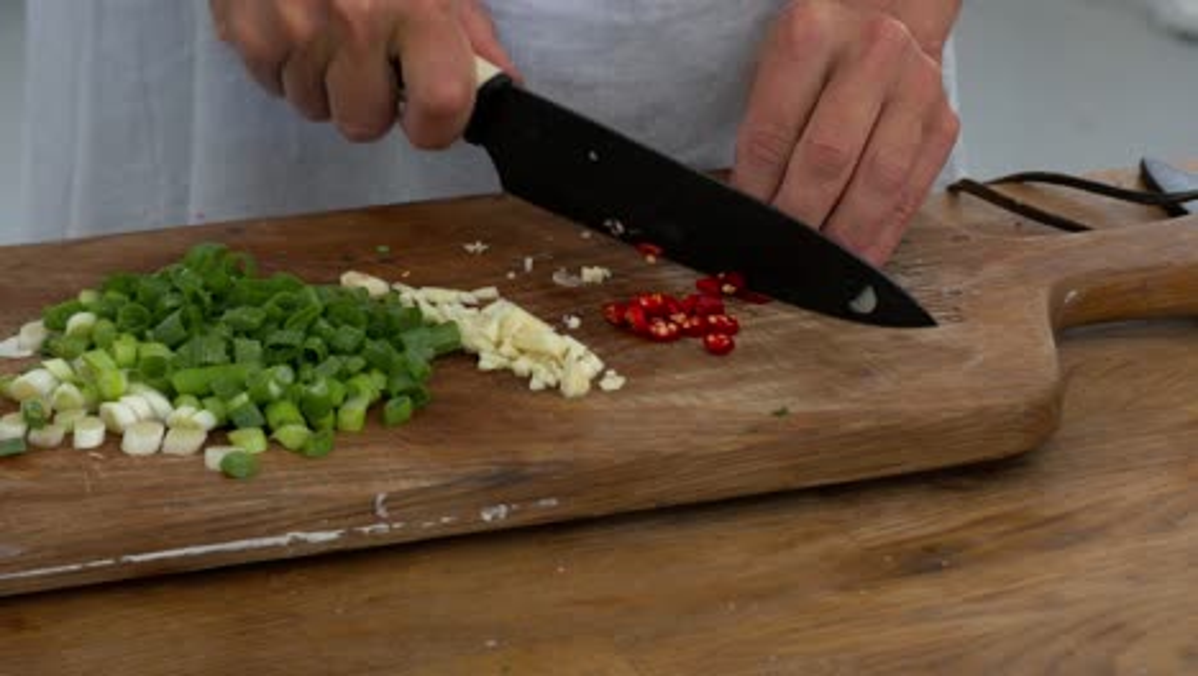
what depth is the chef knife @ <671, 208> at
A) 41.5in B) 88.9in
A)

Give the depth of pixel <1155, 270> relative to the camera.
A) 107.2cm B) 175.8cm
A)

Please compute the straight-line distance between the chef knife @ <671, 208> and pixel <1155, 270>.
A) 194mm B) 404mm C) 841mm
A)

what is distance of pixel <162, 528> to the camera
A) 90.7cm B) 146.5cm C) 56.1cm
A)

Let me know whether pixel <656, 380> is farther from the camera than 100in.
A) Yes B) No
B)

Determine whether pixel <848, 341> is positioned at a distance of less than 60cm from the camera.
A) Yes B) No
B)

